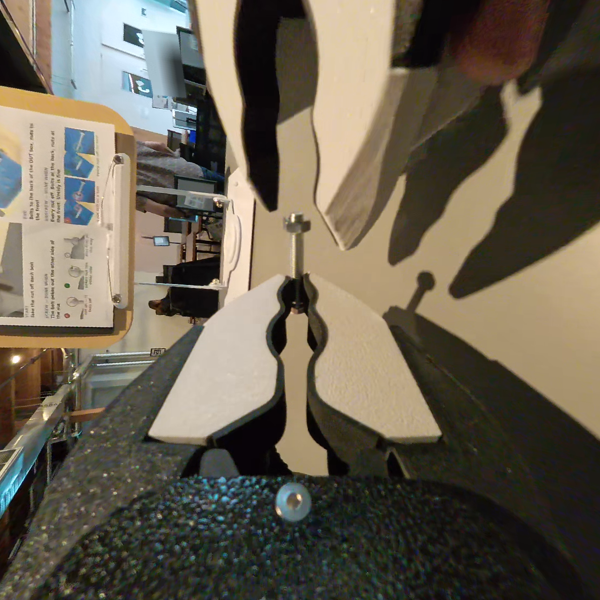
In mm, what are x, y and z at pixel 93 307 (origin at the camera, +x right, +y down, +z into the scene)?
(-295, 10, 417)

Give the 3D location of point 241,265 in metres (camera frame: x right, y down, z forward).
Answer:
(-0.082, -0.050, 0.415)

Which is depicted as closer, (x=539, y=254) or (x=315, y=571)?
(x=315, y=571)

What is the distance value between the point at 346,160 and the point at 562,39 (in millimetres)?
94

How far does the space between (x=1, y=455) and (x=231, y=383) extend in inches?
198.35

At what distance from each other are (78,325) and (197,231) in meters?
3.694

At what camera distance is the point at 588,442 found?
0.090m

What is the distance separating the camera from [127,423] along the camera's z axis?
0.065 m

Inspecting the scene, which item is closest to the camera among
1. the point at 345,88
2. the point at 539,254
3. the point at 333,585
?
the point at 333,585

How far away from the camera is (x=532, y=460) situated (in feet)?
0.338

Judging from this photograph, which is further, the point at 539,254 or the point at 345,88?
the point at 539,254

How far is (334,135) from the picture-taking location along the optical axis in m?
0.076

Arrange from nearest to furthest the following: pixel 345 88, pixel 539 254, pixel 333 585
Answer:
pixel 333 585, pixel 345 88, pixel 539 254

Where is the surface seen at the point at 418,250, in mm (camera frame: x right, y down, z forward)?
(60, -25, 149)

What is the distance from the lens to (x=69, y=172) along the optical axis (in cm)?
39.6

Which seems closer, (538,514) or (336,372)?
(538,514)

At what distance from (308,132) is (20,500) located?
710.7 cm

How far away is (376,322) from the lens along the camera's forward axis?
0.326 feet

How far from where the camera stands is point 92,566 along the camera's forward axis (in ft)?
0.137

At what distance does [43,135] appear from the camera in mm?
384

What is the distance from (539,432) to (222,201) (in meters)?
0.460

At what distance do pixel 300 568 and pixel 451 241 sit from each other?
0.131 metres

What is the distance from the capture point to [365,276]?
0.184 m
